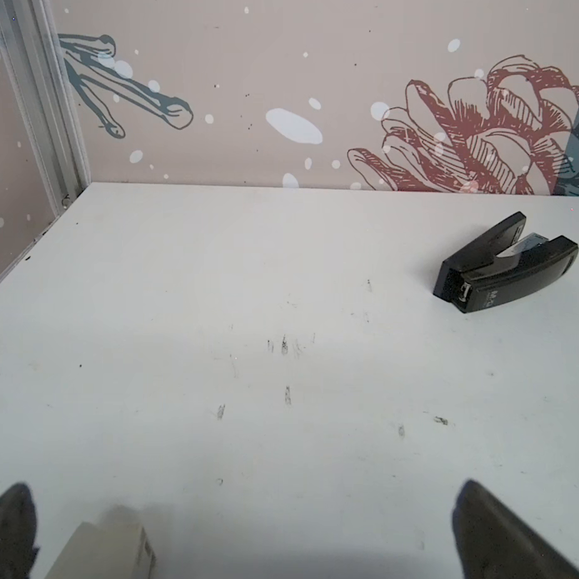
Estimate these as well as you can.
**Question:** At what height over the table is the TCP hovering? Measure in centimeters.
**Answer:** ~11.0 centimetres

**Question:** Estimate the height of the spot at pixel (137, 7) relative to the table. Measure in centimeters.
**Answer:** ~15.9 centimetres

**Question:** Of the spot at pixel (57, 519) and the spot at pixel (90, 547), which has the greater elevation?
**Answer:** The spot at pixel (90, 547)

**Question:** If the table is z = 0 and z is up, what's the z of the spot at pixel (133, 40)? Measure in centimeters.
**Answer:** ~13.1 centimetres

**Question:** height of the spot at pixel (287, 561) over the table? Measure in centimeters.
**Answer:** ~0.0 centimetres

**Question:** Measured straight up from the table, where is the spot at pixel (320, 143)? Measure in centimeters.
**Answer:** ~2.8 centimetres

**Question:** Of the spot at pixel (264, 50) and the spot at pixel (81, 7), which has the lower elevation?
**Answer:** The spot at pixel (264, 50)

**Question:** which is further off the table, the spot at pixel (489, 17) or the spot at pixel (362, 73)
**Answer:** The spot at pixel (489, 17)

